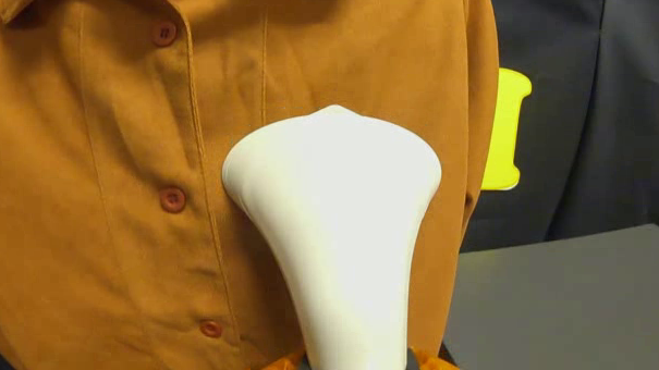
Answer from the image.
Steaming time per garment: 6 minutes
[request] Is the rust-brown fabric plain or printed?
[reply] Plain, with stitched seams
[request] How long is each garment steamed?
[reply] 6 minutes
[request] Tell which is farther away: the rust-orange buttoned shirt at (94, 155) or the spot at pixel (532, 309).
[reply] The spot at pixel (532, 309)
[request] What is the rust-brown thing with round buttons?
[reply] It is a buttoned shirt or a light jacket.
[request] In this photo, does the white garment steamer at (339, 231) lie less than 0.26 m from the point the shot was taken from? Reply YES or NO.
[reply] YES
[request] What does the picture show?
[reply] A smooth white flared object is in front of a rust-brown buttoned shirt, with a yellow item, dark fabric and a grey surface at the right.
